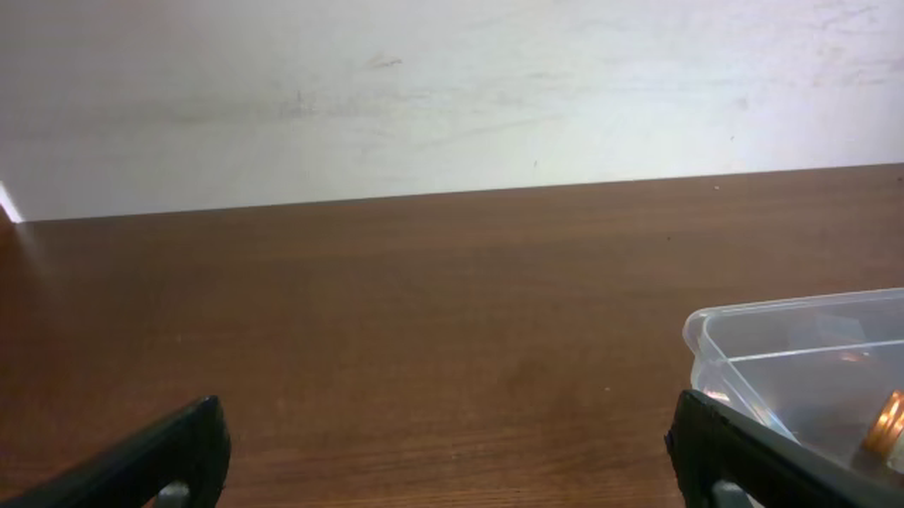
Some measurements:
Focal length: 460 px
What is the lateral distance, with direction, from the gripper tips to the container seen at (798, 361)? -> right: 197 millimetres
Forward gap along the approach axis between gripper tips and the container seen at (798, 361)? -> 136 millimetres
